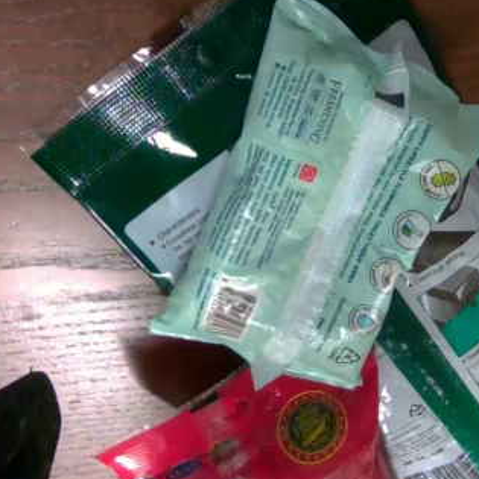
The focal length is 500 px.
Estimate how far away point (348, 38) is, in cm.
15.7
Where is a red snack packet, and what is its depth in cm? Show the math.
Position in the image: (274, 443)
Endpoints: (98, 456), (378, 429)
Apparent size = sqrt((378 - 98)**2 + (456 - 429)**2) = 281 px
True size ~ 11.3 cm
Depth = focal length * true size / apparent size = 500 * 11.3 / 281 = 20.1 cm
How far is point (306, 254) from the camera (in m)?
0.166
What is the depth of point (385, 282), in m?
0.168
